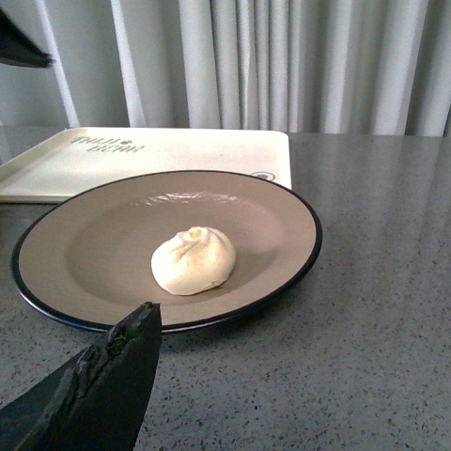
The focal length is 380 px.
Query: To get my fingers lined up with the bun, which way and how far do I move sideways?
Result: I'd say 6.2 cm to the left.
Query: left or right to line up w/ the plate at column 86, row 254?
Result: The plate? left.
Query: How much reach is still needed along the approach axis to get level with the plate?
Result: That'd be 16.6 cm.
Query: How deep is the bun relative to the fingertips, in the gripper's pointing direction?
Result: 12.8 cm in the pointing direction.
